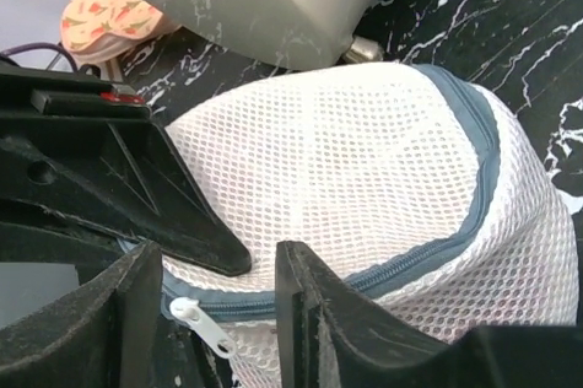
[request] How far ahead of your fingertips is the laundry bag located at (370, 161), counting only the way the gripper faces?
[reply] 7.3 cm
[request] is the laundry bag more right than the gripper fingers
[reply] yes
